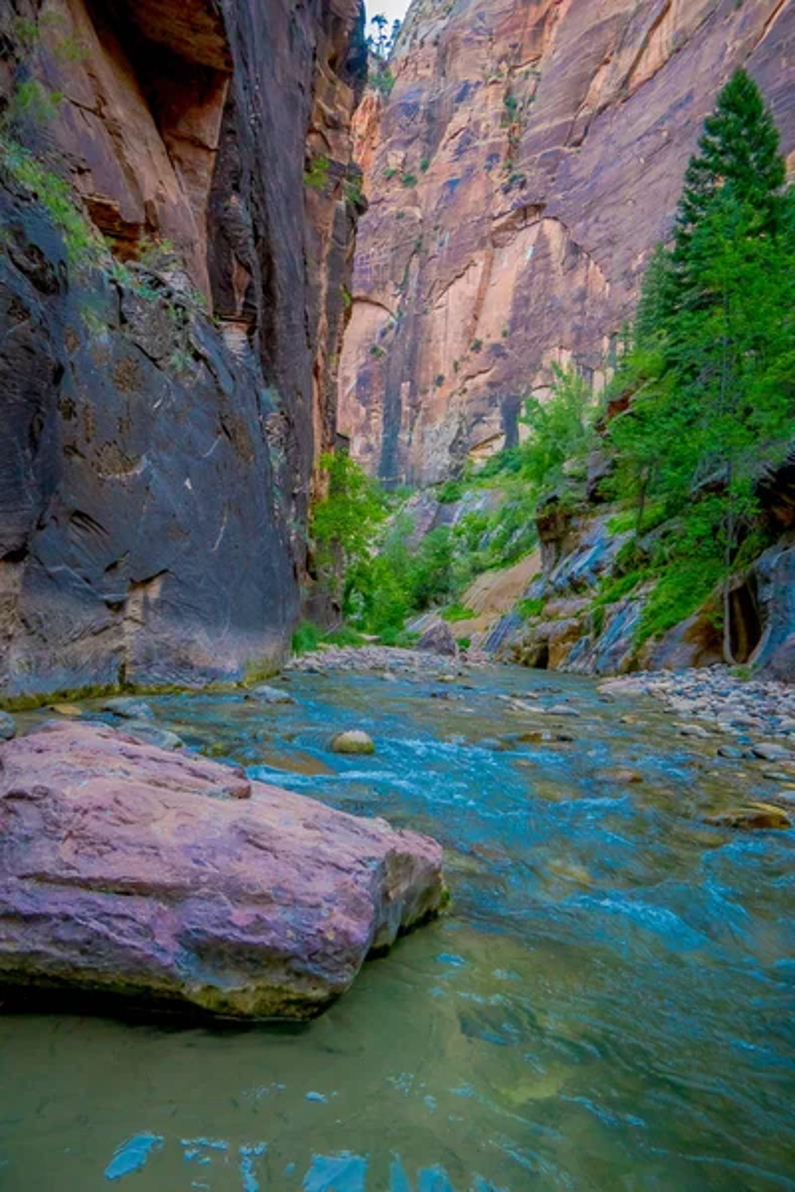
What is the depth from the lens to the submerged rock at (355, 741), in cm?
474.6
